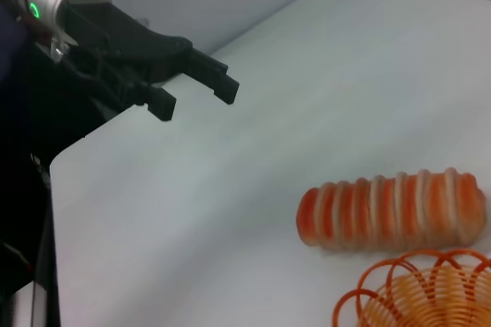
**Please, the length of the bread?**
13.9 cm.

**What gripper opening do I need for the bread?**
5.4 cm.

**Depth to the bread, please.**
37.1 cm.

